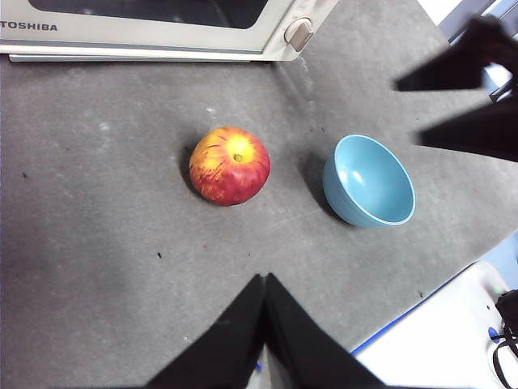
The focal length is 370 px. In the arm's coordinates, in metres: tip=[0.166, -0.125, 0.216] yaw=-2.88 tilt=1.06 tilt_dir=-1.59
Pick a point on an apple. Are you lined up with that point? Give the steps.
Apple: at (229, 164)
Where the gripper would land if lowered straight down: (146, 385)
Gap right in the image ~ 0.026 m
Gap up in the image ~ 0.166 m
Image right, in the arm's axes = (cos(yaw), sin(yaw)) = (cos(-2.88), sin(-2.88)) = (-0.966, -0.259)
Image up, in the arm's axes = (-sin(yaw), cos(yaw)) = (0.259, -0.966)
Move = gap right * image right + gap up * image up = 0.026 * (-0.966, -0.259) + 0.166 * (0.259, -0.966) = (0.018, -0.167) m
New position = tip + move = (0.166, -0.125) + (0.018, -0.167) = (0.184, -0.292) m
Distance to move = sqrt(0.018**2 + (-0.167)**2) = 0.168 m
Lined up (within 0.02 m)? 0.168 >= 0.02, so no
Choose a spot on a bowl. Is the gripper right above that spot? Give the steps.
Bowl: at (367, 184)
Where the gripper would land if lowered straight down: (146, 385)
Gap right in the image ~ 0.238 m
Gap up in the image ~ 0.252 m
Image right, in the arm's axes = (cos(yaw), sin(yaw)) = (cos(-2.88), sin(-2.88)) = (-0.966, -0.259)
Image up, in the arm's axes = (-sin(yaw), cos(yaw)) = (0.259, -0.966)
Move = gap right * image right + gap up * image up = 0.238 * (-0.966, -0.259) + 0.252 * (0.259, -0.966) = (-0.165, -0.305) m
New position = tip + move = (0.166, -0.125) + (-0.165, -0.305) = (0.001, -0.430) m
Distance to move = sqrt((-0.165)**2 + (-0.305)**2) = 0.347 m
Lined up (within 0.02 m)? 0.347 >= 0.02, so no
